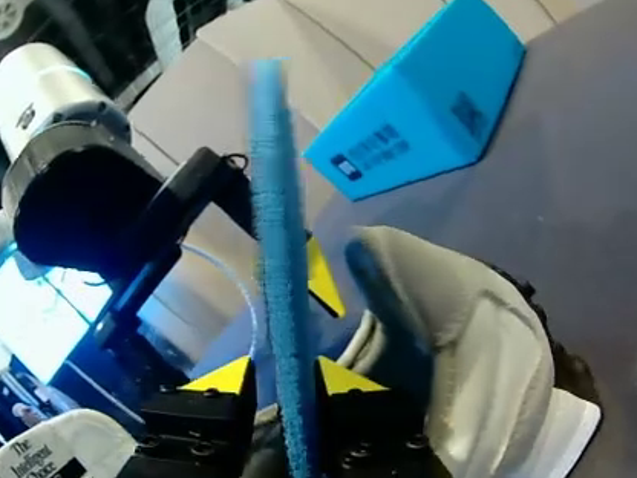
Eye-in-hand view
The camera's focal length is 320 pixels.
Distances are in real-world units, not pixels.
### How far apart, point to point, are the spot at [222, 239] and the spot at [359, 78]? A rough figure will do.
around 138 centimetres

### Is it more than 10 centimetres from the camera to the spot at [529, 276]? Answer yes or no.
yes

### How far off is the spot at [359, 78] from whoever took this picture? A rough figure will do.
around 197 centimetres

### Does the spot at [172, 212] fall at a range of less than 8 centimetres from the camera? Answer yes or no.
no

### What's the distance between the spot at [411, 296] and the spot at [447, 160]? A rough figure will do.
around 32 centimetres

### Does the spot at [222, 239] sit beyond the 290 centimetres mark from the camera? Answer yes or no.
no

